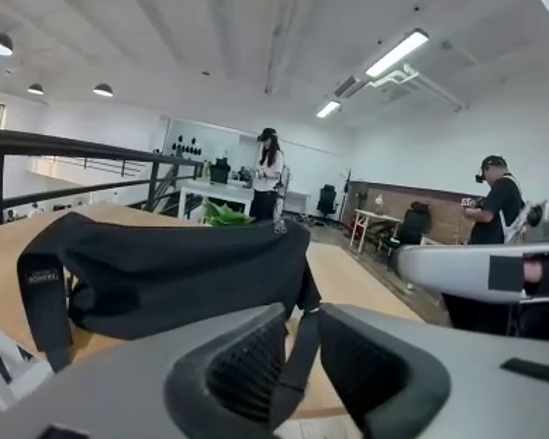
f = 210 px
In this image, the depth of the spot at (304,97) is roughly seventeen feet.
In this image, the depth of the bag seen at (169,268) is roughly one foot.
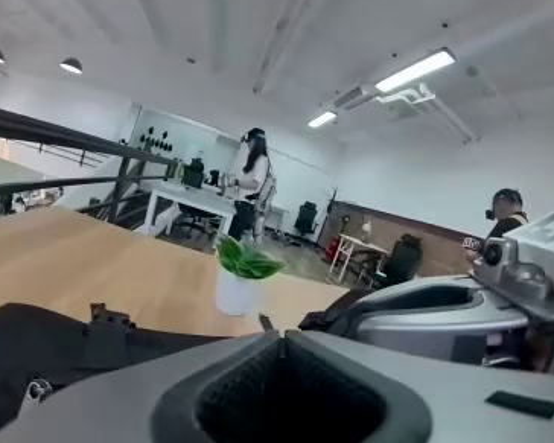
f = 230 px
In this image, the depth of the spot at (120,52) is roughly fourteen feet.
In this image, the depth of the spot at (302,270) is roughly twelve feet.
